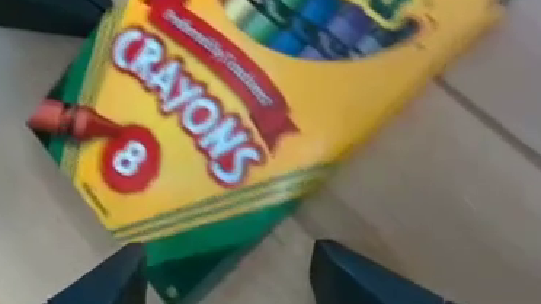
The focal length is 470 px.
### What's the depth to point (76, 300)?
about 6.9 cm

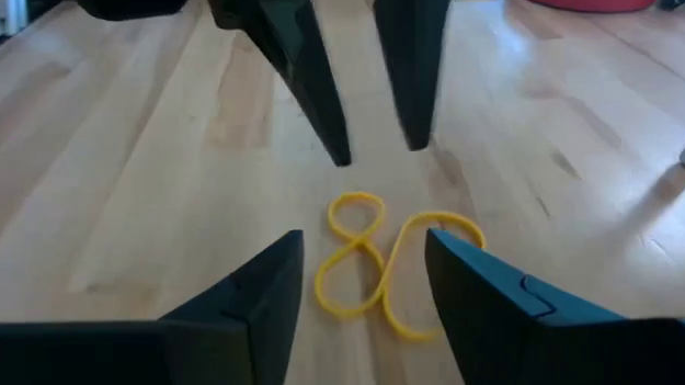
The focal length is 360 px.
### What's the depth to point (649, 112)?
about 24.2 cm

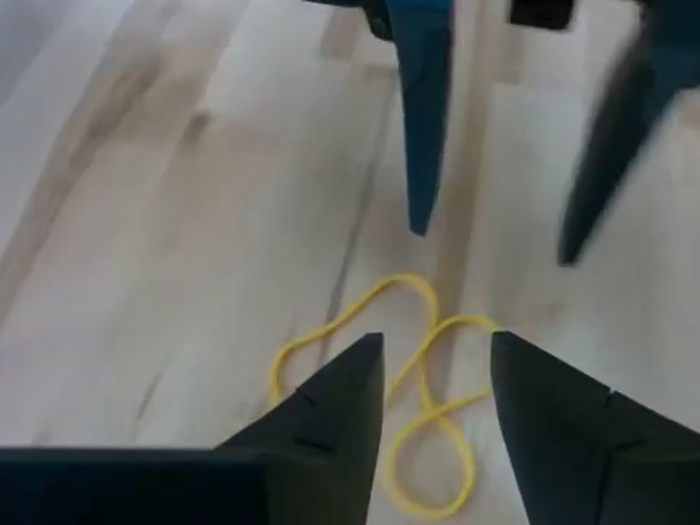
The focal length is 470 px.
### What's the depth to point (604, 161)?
about 10.8 cm

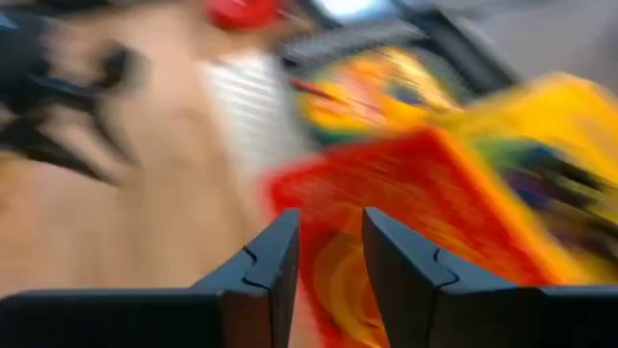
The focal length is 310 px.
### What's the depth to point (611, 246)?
about 19.7 cm

